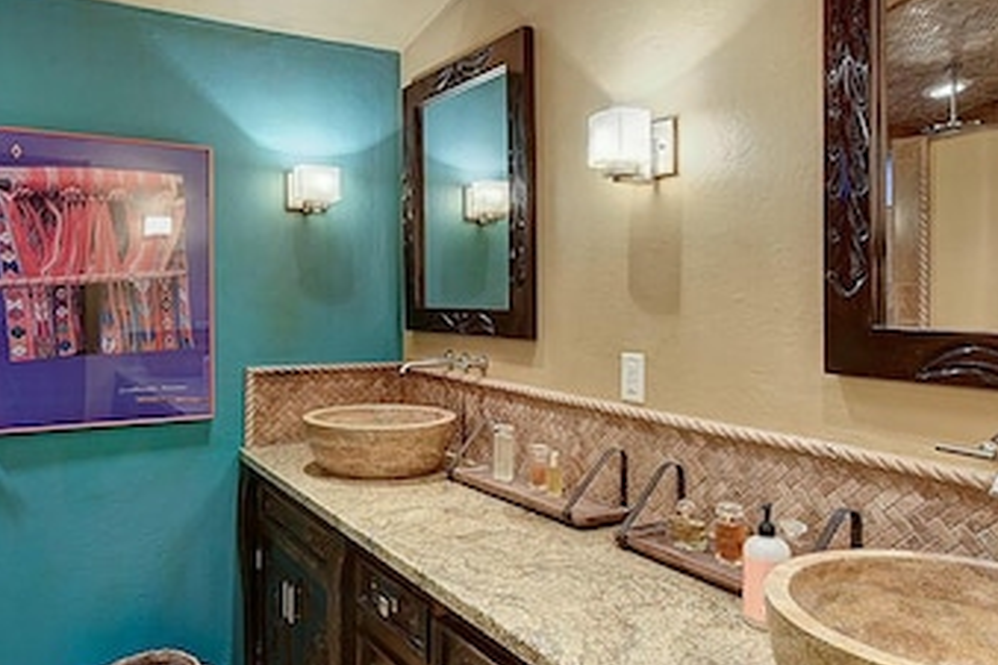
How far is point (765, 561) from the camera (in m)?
1.396
